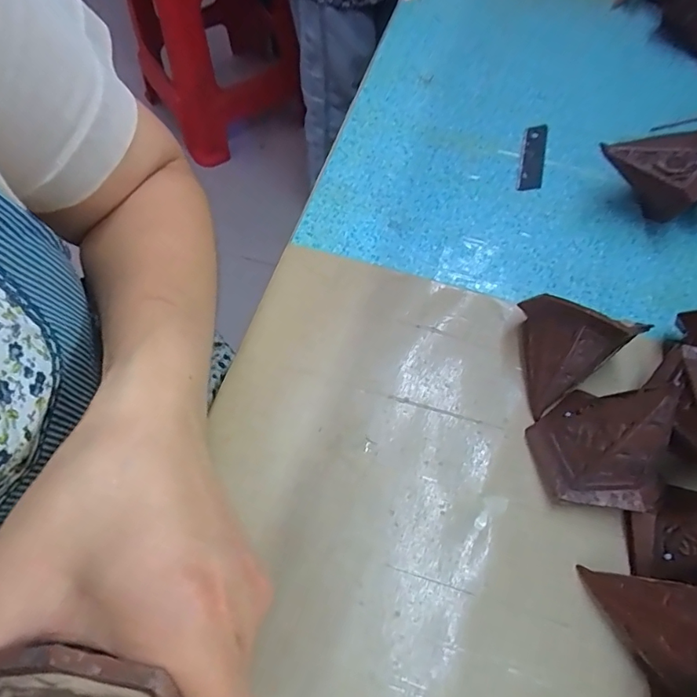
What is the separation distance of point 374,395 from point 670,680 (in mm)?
182

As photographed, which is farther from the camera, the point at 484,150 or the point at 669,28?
the point at 669,28

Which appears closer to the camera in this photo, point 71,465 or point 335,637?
point 71,465

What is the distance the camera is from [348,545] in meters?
0.250

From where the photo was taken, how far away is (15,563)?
0.436ft

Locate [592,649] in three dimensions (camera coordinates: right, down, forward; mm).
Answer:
(114, 141, 226)

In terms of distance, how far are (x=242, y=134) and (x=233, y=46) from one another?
33.0 cm

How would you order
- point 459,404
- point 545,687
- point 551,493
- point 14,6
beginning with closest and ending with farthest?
point 14,6 < point 545,687 < point 551,493 < point 459,404

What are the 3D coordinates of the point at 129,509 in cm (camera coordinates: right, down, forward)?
(-6.5, 4.8, 14.3)

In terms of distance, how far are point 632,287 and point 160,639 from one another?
32.7cm

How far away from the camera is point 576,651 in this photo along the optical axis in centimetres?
22.6

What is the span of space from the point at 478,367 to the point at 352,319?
83 mm

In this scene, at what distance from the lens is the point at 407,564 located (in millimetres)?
247

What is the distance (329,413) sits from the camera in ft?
0.912

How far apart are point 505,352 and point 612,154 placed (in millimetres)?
149

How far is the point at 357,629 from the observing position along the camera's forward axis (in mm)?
233

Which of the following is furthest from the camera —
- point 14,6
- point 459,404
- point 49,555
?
point 459,404

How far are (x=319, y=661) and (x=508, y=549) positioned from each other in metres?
0.108

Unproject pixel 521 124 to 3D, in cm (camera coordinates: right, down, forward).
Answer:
(13.9, -18.0, 38.8)

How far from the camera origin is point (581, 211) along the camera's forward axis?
13.72 inches

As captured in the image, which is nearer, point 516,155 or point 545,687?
point 545,687

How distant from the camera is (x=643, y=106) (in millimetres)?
450

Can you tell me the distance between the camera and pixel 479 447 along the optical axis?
0.271 metres
